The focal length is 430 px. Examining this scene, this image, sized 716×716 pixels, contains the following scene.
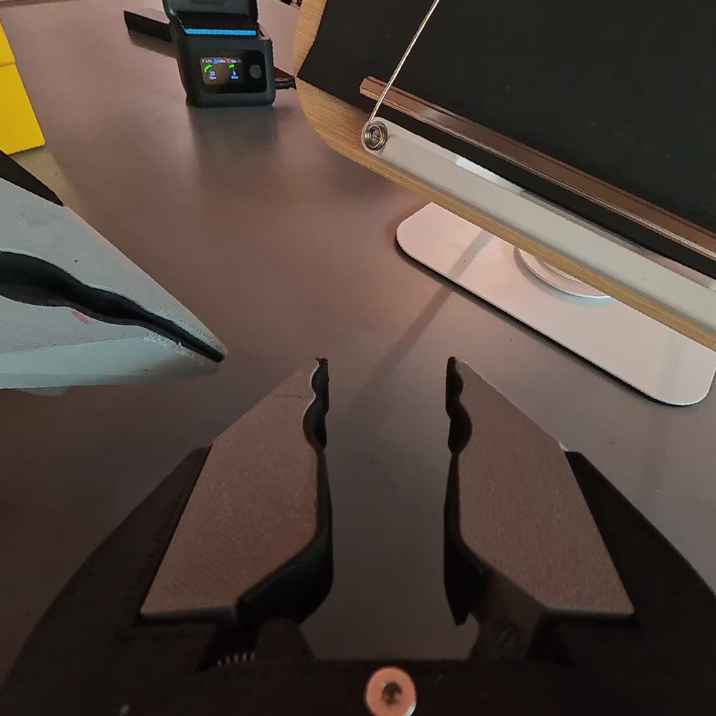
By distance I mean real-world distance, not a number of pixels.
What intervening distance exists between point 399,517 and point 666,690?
0.139m

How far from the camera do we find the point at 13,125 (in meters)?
0.324

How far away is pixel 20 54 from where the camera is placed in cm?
43.9

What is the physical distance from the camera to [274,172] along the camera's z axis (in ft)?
1.165

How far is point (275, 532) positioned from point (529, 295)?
0.844ft

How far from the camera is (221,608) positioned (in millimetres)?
60

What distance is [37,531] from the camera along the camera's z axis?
0.170 meters

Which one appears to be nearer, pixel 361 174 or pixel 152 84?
pixel 361 174

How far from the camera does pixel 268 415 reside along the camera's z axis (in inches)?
4.11

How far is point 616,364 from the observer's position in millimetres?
248

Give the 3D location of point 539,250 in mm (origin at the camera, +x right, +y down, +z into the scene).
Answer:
(81, -46, 189)

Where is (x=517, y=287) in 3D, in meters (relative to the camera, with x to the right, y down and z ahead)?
(0.109, -0.046, 0.287)

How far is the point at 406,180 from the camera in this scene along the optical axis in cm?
22.2

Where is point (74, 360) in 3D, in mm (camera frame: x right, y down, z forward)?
(-81, 2, 131)

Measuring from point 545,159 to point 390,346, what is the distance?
4.60 inches

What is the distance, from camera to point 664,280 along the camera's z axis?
156 millimetres

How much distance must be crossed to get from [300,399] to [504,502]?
0.185 feet

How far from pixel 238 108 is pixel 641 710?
0.476 m

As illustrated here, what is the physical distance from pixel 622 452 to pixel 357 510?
0.144 meters
